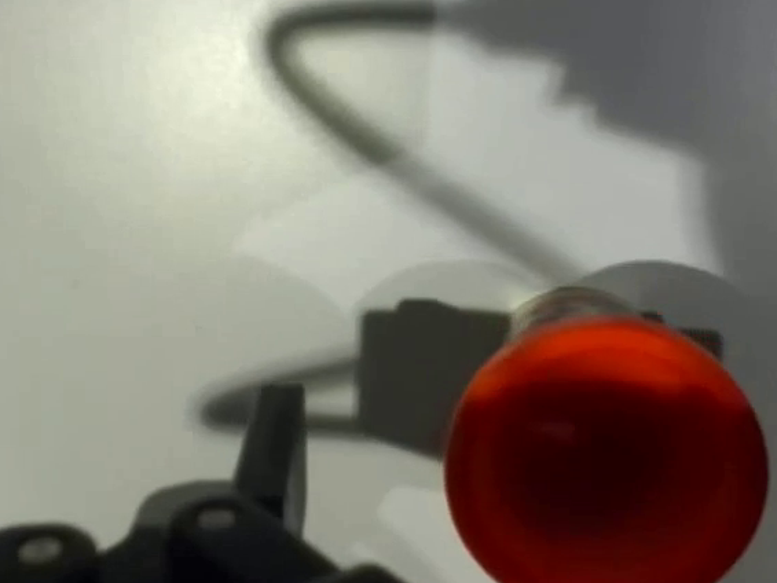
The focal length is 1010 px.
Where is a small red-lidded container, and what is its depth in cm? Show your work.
Location: (607, 476)
Endpoints: (444, 468), (768, 468)
Size in the image = 768 − 444 = 324 px
Real size ≈ 5.1 cm
Depth = focal length × real size ÷ size in the image = 1010 × 5.1 ÷ 324 = 15.9 cm
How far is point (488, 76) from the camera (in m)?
0.203
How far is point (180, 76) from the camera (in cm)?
20.9
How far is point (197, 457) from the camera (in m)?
0.229
